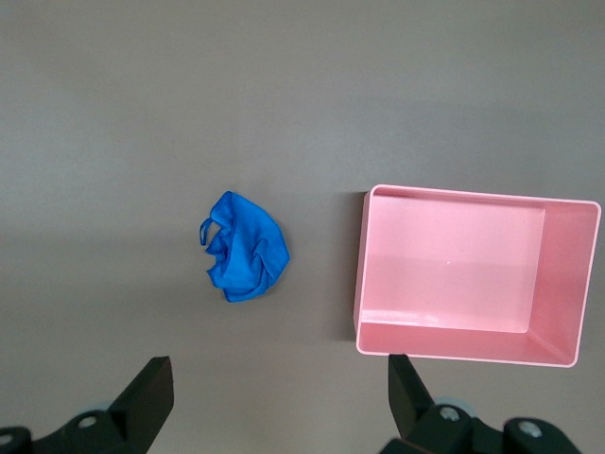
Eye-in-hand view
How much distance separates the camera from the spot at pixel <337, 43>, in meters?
0.574 m.
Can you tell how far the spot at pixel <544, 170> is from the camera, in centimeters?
59.7 cm.
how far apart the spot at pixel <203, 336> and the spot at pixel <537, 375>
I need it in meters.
0.586 m.
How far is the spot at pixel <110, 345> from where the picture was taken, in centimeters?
62.6 cm.
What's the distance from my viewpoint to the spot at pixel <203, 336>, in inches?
24.6 in.
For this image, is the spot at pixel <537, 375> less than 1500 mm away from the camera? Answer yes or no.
Yes.
